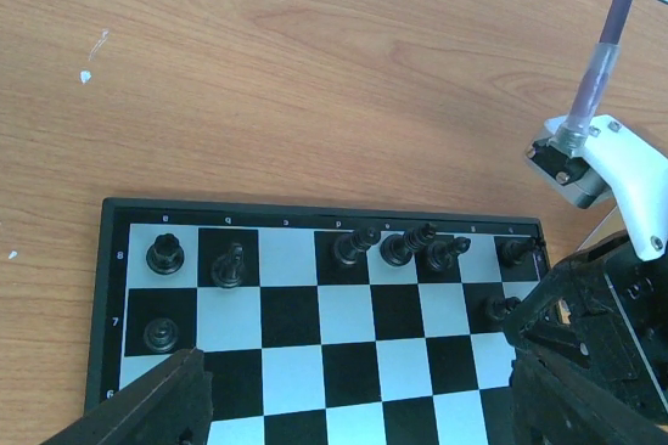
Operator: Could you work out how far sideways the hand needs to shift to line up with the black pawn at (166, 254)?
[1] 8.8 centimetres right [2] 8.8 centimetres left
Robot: 2
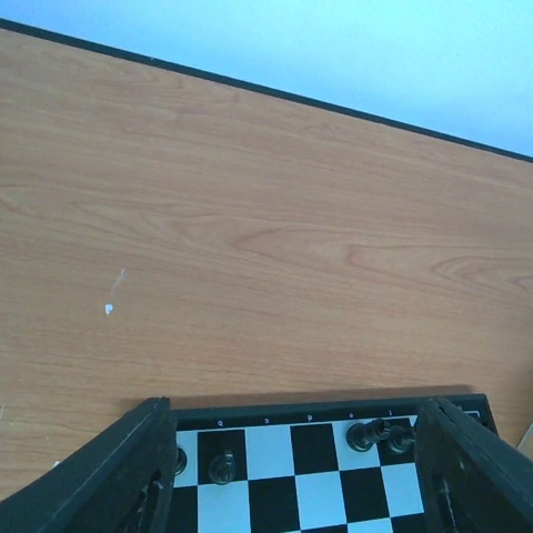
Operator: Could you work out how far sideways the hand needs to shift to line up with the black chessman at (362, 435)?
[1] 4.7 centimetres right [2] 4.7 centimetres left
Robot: 1
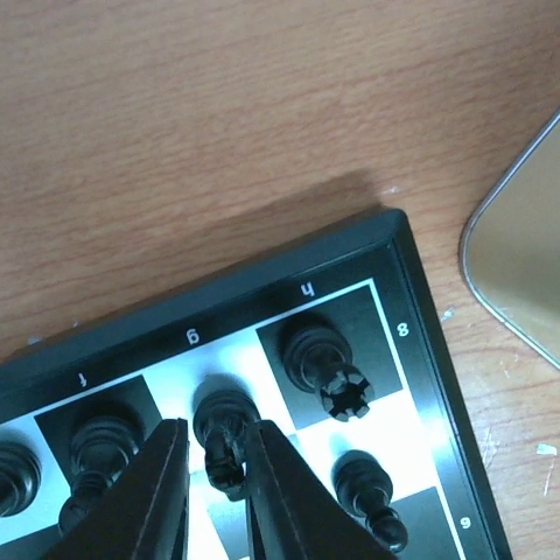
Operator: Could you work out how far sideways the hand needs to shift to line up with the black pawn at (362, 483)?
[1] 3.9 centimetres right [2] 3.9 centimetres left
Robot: 1
